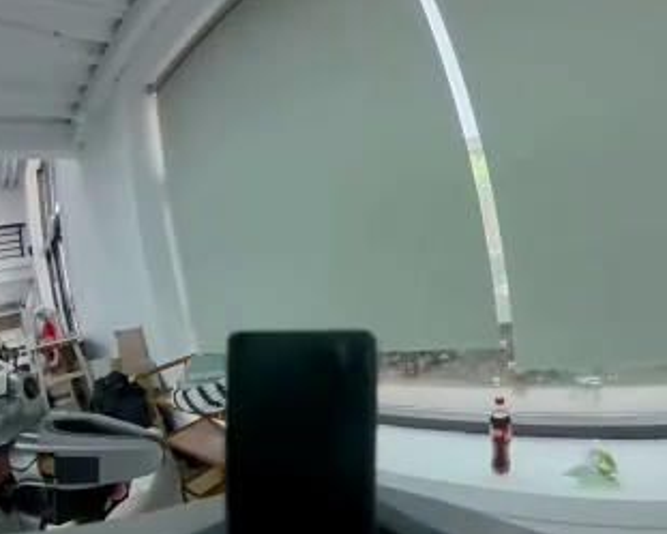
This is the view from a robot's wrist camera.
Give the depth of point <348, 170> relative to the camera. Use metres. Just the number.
1.150
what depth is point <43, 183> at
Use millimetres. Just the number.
5179
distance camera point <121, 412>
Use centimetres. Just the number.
155.0
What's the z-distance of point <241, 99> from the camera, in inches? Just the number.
56.3
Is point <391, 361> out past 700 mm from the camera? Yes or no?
Yes
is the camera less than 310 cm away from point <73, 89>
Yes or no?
Yes
